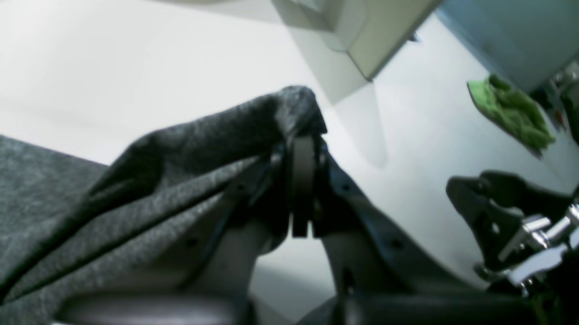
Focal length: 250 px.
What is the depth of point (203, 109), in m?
0.35
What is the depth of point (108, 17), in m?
0.36
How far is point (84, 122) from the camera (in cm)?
27.7
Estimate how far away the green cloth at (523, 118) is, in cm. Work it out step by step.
True size ≈ 27.7 cm
Opposite edges: (473, 80), (552, 141)
Size in pixels = √((552 − 473)² + (141 − 80)²) = 100 px
Distance from the camera = focal length × true size ÷ size in pixels = 250 × 27.7 ÷ 100 = 69.2 cm
